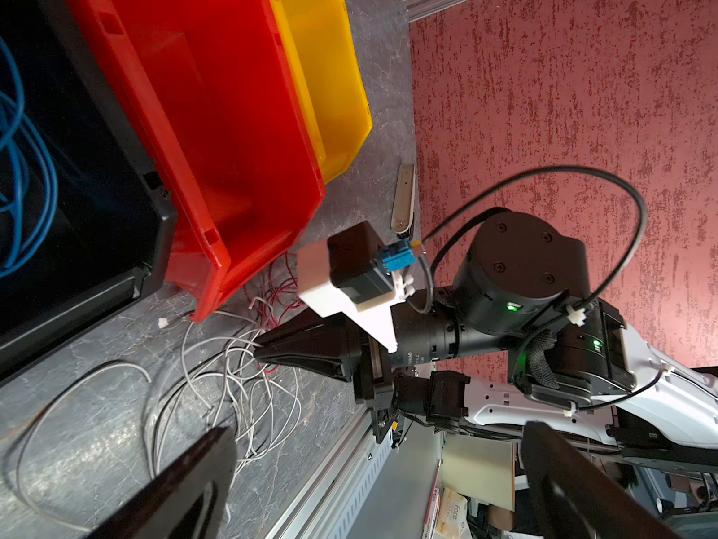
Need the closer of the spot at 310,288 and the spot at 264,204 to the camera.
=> spot at 310,288
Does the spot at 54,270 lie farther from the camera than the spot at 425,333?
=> No
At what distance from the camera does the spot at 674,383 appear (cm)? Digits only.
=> 27.9
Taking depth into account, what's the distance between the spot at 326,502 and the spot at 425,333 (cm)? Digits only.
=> 29.3
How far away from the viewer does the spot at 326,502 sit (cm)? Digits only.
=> 38.8
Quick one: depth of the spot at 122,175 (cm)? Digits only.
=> 14.0
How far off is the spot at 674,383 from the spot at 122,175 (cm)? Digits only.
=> 46.1
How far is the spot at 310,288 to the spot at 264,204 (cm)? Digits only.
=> 15.6
